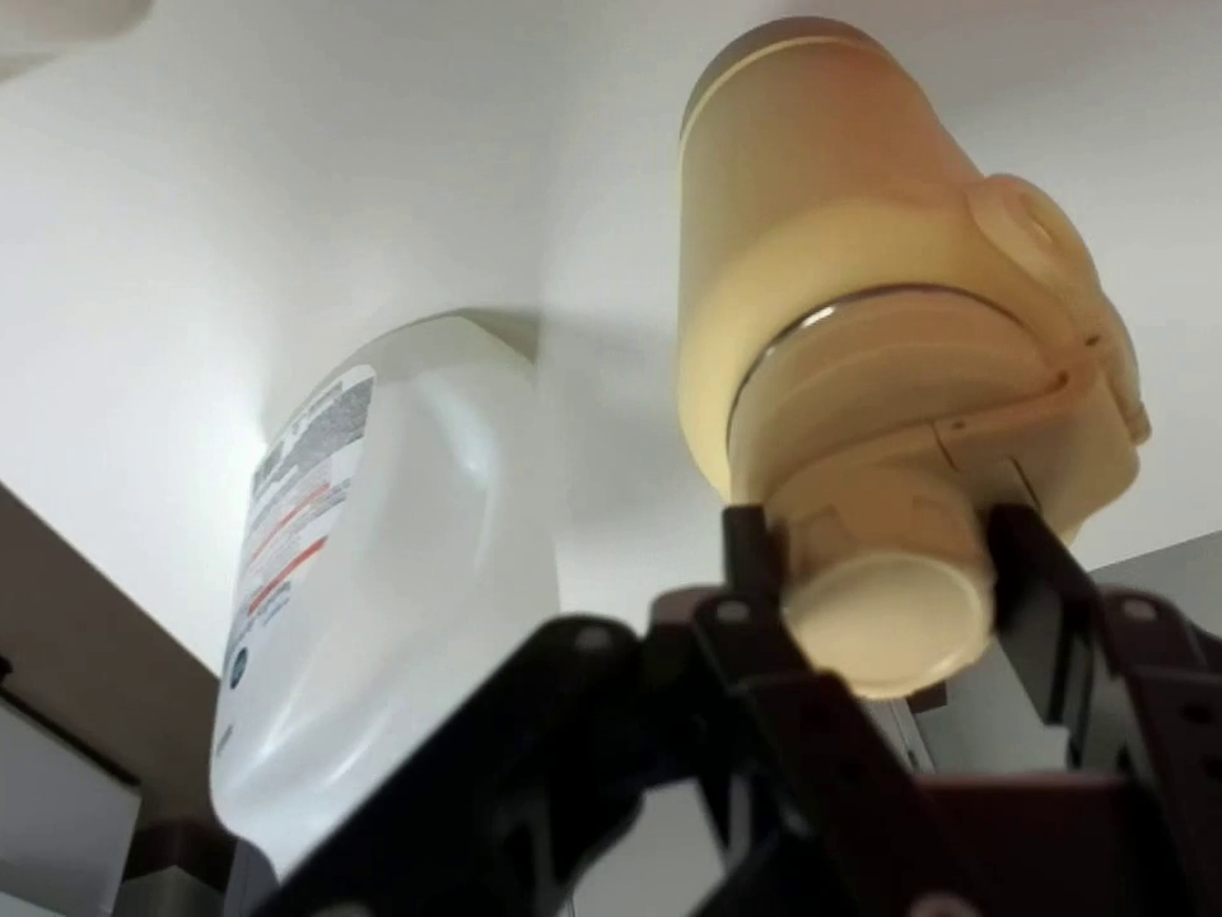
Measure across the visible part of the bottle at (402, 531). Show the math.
Real size ≈ 18.7 cm
Edges: (216, 714), (535, 403)
Size in pixels = √((535 - 216)² + (714 - 403)²) = 446 px
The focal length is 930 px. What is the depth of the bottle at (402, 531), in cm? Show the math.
Depth = focal length · real size / size in pixels = 930 · 18.7 / 446 = 39.0 cm
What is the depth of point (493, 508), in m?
0.385
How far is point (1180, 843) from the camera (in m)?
0.077
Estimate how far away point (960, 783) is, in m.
0.096
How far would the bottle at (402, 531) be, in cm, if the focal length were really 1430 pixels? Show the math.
Depth = focal length · real size / size in pixels = 1430 · 18.7 / 446 = 60.0 cm
